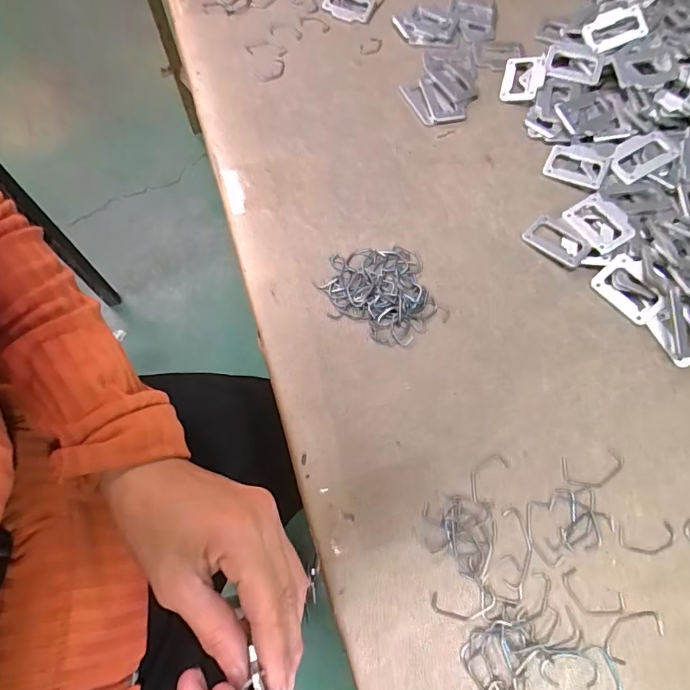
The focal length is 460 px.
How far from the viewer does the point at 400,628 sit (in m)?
0.281

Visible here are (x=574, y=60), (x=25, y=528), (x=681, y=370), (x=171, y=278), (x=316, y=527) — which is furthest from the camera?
(x=171, y=278)

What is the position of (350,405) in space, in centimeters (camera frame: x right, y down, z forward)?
(0.4, 4.3, 32.6)

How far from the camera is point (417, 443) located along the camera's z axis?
321 millimetres

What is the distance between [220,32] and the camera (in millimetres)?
454

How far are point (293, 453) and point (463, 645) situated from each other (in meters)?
0.156

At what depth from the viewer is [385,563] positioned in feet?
0.965

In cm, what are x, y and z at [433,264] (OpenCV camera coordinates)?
(7.3, -6.6, 37.5)

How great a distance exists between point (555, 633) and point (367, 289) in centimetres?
25.8

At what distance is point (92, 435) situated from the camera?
0.235 m

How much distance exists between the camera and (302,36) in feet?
1.500

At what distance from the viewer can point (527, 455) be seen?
1.057 feet

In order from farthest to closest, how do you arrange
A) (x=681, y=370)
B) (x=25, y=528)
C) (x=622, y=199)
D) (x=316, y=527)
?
(x=622, y=199)
(x=681, y=370)
(x=316, y=527)
(x=25, y=528)

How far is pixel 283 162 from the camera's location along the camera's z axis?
15.43 inches

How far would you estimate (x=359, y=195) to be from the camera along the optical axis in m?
0.391

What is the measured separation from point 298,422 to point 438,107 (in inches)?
12.72

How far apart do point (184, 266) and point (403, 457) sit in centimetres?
108.7

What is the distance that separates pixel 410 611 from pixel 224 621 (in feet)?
0.415

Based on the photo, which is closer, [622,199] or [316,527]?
[316,527]

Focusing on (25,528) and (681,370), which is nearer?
(25,528)

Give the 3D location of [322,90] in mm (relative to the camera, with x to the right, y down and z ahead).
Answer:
(-22, -240, 433)

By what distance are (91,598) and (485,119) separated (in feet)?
1.604
